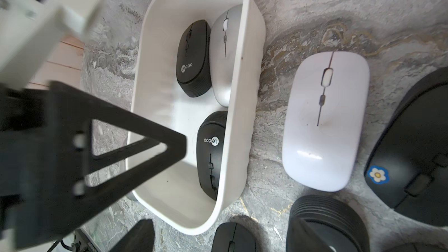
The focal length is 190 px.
(1) Within the camera frame, is the black mouse at x=434, y=169 situated up or down from the white mouse at x=331, y=82?
(1) up
(2) down
Solution: 2
(2) choose one, left or right: which side of the white mouse at x=331, y=82 is the black mouse at x=434, y=169 on in the picture?
(1) right
(2) left
Solution: 1
